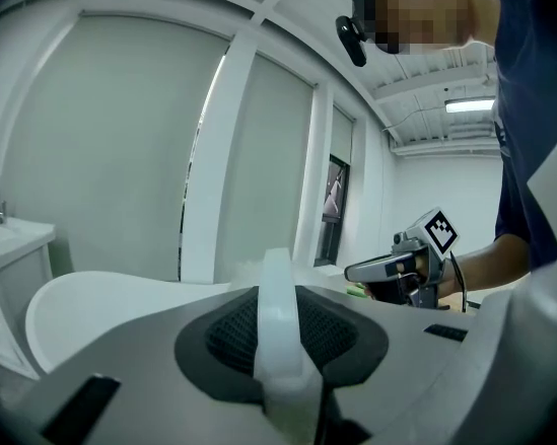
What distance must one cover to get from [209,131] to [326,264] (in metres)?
1.934

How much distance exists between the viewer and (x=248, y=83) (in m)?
0.943

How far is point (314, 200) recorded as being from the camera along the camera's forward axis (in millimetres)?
1319

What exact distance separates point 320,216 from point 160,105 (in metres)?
1.453

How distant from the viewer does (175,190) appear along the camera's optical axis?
0.821 metres

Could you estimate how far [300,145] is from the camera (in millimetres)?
1326

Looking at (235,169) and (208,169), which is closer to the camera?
(208,169)

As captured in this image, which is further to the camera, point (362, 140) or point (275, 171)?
point (362, 140)

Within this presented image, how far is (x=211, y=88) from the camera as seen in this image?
2.632 feet

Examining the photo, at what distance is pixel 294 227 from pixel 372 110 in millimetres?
2158

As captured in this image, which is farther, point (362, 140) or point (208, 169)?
point (362, 140)

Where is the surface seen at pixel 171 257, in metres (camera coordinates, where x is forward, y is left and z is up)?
(0.863, 0.685, -0.237)

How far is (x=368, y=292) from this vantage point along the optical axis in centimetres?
22.5

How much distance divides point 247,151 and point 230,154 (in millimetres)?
131

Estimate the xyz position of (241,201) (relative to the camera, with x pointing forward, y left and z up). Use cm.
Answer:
(109.4, 26.7, 15.5)

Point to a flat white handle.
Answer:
(276, 309)

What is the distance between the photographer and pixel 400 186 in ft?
7.934

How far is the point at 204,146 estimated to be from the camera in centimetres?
78.2
